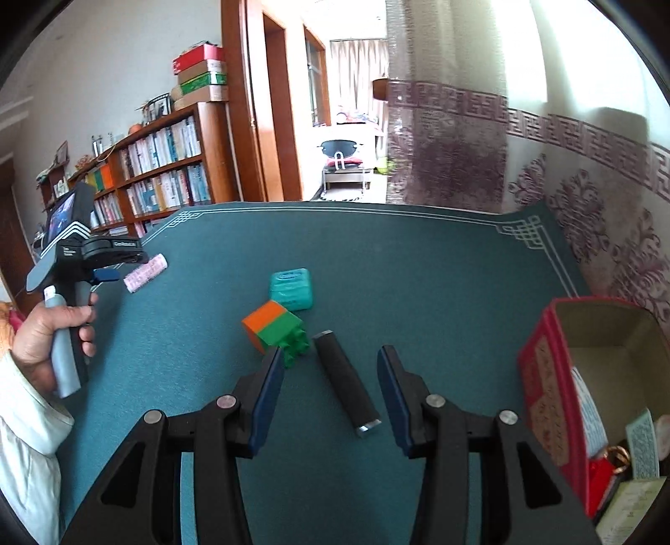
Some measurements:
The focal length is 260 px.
- in the picture how much farther away the green desk seen at 419,260 is than the black stick seen at 345,383
(Unit: cm) Format: JSON
- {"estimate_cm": 12.4}
- what is distance of the spot at 409,404 to the camera
(Unit: cm) Format: JSON
- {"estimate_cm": 7.7}
- From where this photo was taken, how far away is the spot at 351,434 (cm)? Format: JSON
- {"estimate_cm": 14.5}
- How much distance separates the camera from the spot at 259,310 (cm)? Format: JSON
- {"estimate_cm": 19.6}
- Could you estimate how far the spot at 500,397 is from the camera (cm)? Format: JSON
- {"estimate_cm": 14.5}
- how far is it the green desk seen at 419,260 to the black stick seen at 345,383
(Unit: cm) Format: JSON
- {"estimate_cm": 18.0}
- How far back from the lens is the spot at 502,320 (cm)? Format: JSON
- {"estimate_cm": 19.9}
- Report the point-to-point distance between the spot at 240,317 and the spot at 259,310. (Unit: cm) Format: JSON
- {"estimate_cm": 5.3}
